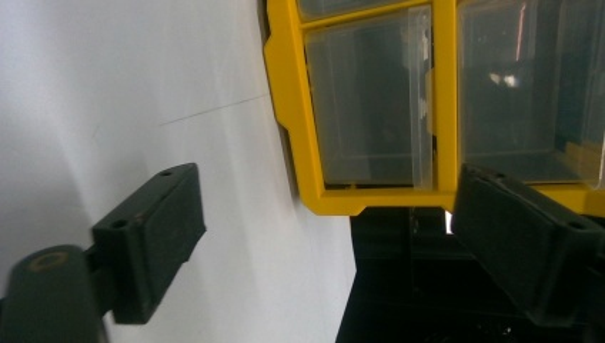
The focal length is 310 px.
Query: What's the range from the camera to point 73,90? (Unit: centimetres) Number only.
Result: 9.4
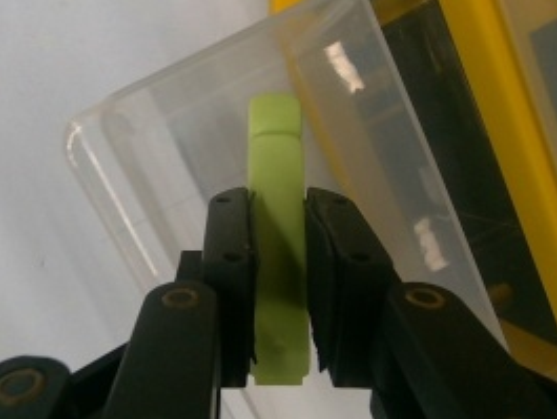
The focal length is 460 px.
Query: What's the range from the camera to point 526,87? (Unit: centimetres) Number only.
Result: 10.0
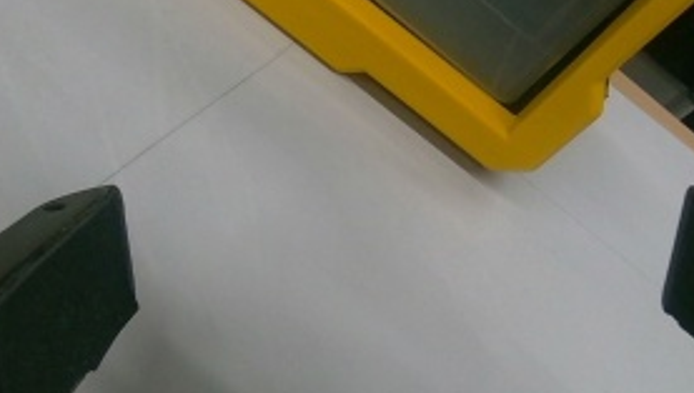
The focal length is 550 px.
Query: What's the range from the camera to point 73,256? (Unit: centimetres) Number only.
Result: 7.1
